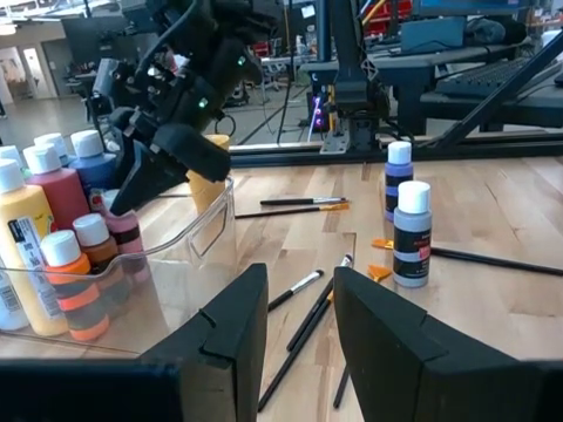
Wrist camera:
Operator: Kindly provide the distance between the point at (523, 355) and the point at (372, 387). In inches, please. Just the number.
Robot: 10.9
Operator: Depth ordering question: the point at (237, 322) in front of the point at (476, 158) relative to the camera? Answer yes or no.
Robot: yes
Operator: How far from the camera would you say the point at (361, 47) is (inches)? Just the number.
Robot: 25.5
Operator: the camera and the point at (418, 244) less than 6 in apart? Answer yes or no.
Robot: no
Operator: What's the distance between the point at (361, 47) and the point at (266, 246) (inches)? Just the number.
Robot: 15.6
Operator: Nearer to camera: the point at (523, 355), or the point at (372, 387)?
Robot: point at (372, 387)
